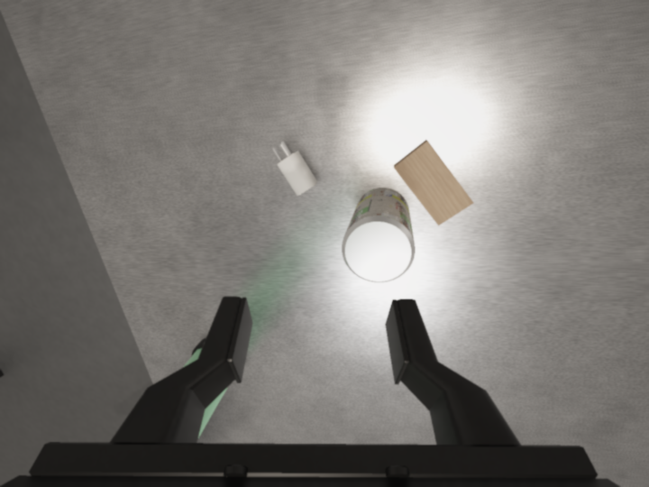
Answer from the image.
[request] For my depth test, please say which of the plug at [296, 170] and the can at [379, 237] is the farther object. Answer in a sentence.
[reply] Of the plug at [296, 170] and the can at [379, 237], the camera is farther from the plug.
[request] From the camera, how far is the spot at [22, 234] in centimeters? Answer in a sentence.
[reply] The spot at [22, 234] appears at a camera distance of 176 centimetres.
[request] How far away from the viewer does the block at [433, 183] sit in centimeters? Answer in a sentence.
[reply] Along the camera's viewing axis, the block at [433, 183] is 34 centimetres out.
[request] Along the viewing direction, how far away is the spot at [91, 377] in centimeters? Answer in a sentence.
[reply] The camera sees the spot at [91, 377] at a depth of 216 centimetres.
